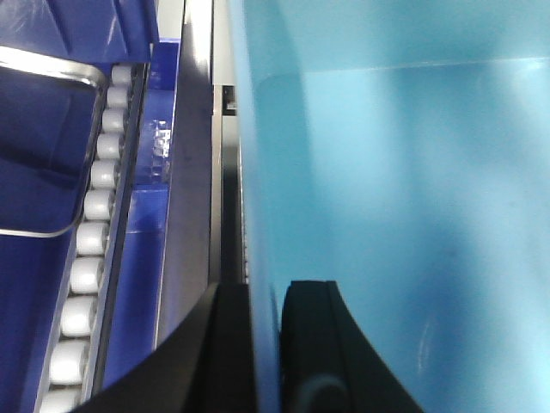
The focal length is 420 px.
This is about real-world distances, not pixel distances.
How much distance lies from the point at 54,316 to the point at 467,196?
319mm

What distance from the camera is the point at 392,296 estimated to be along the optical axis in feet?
0.675

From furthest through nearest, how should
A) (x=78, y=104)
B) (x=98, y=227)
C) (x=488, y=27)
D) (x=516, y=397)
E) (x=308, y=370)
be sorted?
1. (x=78, y=104)
2. (x=98, y=227)
3. (x=488, y=27)
4. (x=516, y=397)
5. (x=308, y=370)

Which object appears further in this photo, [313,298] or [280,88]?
[280,88]

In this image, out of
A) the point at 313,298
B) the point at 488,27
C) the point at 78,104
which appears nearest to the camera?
the point at 313,298

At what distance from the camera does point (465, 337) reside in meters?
0.203

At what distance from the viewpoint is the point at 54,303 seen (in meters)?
0.364

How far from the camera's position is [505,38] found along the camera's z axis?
229mm

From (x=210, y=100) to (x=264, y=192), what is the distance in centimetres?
23.6

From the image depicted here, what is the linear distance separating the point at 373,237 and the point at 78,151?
35.4 cm

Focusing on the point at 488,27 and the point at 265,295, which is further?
the point at 488,27

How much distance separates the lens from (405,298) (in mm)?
206

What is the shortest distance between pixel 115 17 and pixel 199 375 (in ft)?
1.492

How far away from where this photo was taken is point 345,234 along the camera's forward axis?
21.2cm

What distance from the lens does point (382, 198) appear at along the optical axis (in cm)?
21.3

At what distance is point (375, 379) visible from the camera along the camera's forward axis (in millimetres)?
76

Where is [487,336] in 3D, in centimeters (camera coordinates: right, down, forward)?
(10.6, 7.1, 20.4)

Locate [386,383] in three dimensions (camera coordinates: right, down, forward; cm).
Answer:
(2.1, 3.4, 7.5)

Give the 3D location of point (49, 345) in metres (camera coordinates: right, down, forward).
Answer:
(-0.168, 0.123, 0.335)

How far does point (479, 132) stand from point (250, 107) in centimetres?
14.6

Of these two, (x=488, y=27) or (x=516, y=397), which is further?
(x=488, y=27)

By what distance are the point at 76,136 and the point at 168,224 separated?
0.184 m

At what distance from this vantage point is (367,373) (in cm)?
7.8
